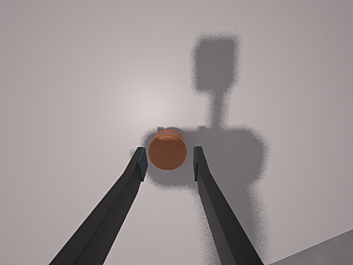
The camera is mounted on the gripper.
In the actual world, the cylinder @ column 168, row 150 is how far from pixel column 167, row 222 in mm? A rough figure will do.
107 mm.
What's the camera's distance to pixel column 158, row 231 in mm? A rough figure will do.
193 mm.
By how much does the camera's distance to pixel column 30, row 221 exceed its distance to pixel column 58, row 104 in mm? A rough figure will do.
36 mm.
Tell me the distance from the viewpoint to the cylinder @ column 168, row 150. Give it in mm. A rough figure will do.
141 mm.
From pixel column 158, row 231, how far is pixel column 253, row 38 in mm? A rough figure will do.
236 mm.
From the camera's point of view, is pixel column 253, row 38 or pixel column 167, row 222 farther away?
Pixel column 167, row 222.
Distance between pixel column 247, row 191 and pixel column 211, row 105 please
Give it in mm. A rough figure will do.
109 mm.
